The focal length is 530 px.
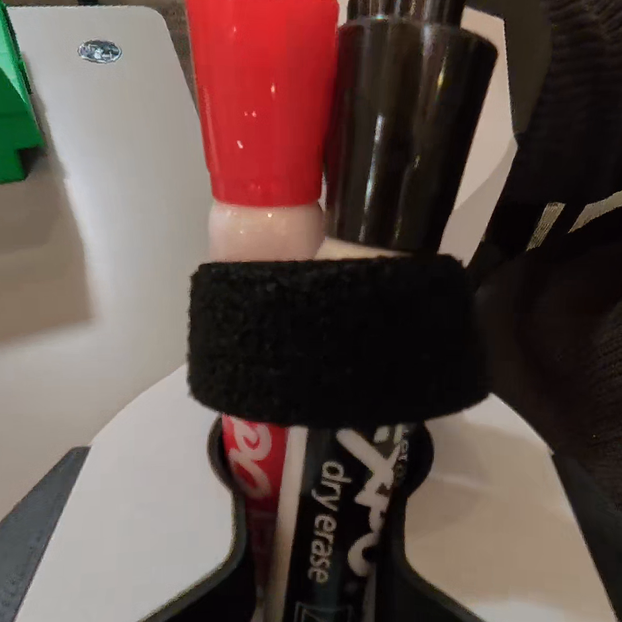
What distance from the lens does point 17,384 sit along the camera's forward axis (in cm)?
28.9

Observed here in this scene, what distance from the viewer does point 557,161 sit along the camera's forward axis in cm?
33.0

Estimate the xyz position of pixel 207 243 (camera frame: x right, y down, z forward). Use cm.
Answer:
(-7.0, -4.2, 37.3)

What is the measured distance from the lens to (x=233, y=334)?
0.065 meters

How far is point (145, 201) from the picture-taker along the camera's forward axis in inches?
15.45

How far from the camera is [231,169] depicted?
69 millimetres

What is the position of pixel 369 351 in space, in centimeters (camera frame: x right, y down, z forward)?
(0.7, 0.5, 6.1)

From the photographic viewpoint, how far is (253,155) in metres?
0.068

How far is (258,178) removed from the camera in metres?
0.069

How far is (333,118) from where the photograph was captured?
0.069 meters

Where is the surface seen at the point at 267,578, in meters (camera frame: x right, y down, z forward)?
(-0.007, 0.045, 0.083)

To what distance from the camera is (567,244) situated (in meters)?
0.413
